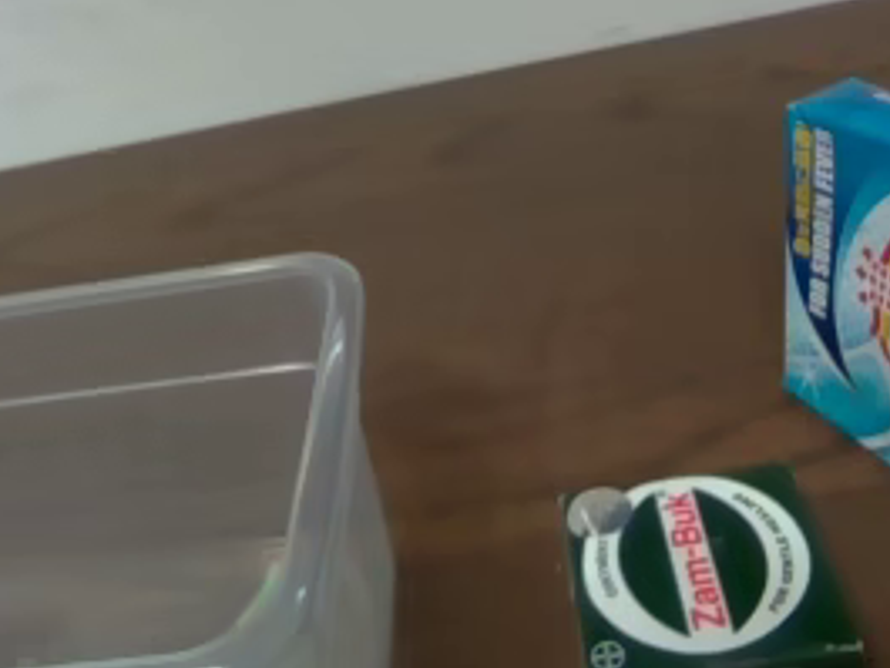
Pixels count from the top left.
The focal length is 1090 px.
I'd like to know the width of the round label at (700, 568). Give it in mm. 55
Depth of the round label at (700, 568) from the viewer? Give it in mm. 269
